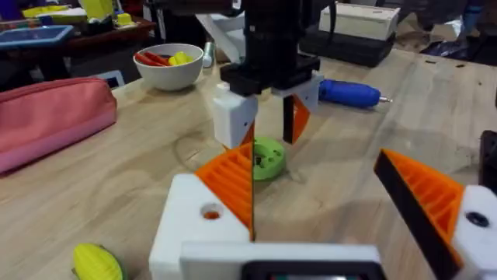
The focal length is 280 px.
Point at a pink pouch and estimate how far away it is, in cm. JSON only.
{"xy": [54, 112], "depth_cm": 46.3}
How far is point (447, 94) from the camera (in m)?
0.620
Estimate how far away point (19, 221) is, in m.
0.357
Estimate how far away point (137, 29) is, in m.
1.485
